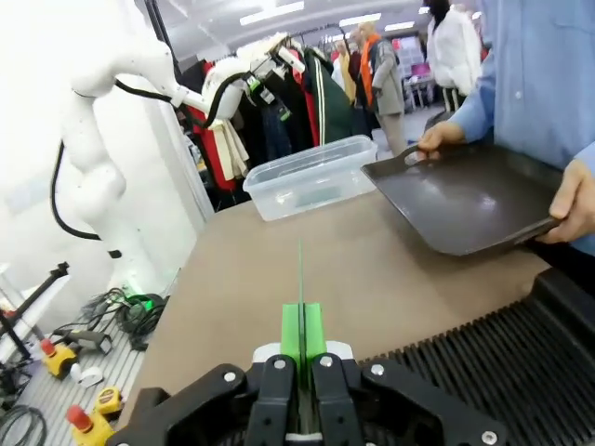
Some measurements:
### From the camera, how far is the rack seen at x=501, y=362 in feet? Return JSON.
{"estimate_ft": 0.8}

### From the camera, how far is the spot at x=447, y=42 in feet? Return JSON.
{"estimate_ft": 6.2}

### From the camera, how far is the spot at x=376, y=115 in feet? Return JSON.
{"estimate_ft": 10.7}

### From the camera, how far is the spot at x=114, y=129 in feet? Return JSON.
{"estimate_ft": 5.5}

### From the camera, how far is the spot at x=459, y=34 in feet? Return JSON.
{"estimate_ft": 6.0}

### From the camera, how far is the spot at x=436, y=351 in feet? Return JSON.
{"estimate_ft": 1.0}

